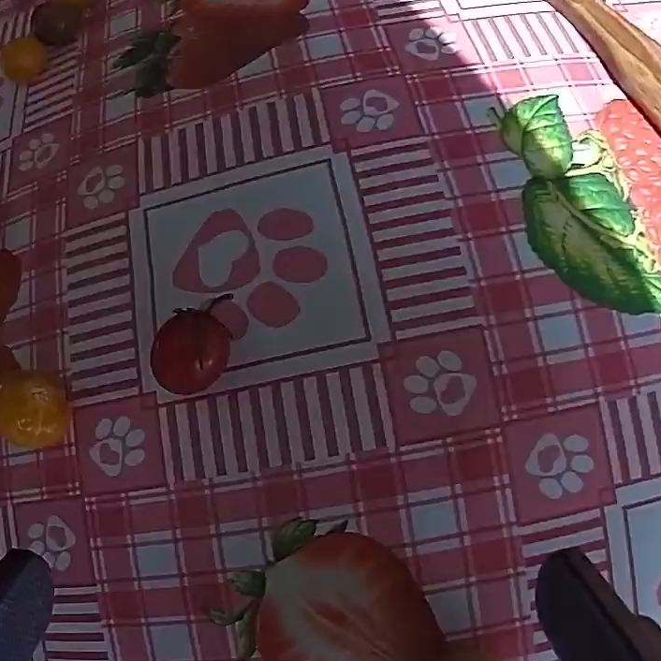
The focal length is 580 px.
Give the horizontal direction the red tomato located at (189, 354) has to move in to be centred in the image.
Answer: right
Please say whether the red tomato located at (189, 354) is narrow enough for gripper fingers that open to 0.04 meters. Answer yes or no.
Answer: yes
